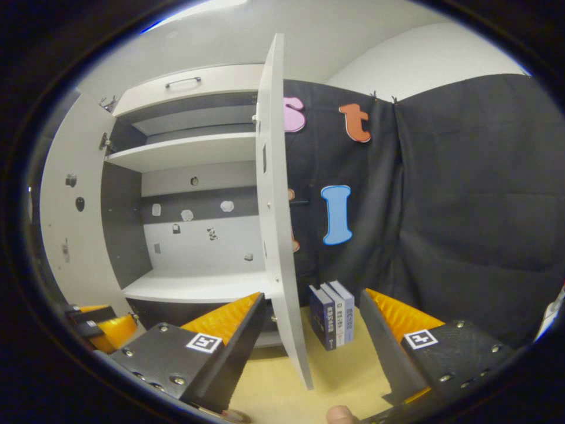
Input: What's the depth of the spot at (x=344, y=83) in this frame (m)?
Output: About 1.358 metres
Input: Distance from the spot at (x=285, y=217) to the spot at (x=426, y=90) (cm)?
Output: About 123.2 centimetres
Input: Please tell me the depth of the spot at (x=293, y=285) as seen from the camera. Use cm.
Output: About 19.1 centimetres
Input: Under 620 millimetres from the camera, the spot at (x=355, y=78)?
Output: No
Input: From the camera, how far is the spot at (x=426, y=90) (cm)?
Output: About 63.4 centimetres
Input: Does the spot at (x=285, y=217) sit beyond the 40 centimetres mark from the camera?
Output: No
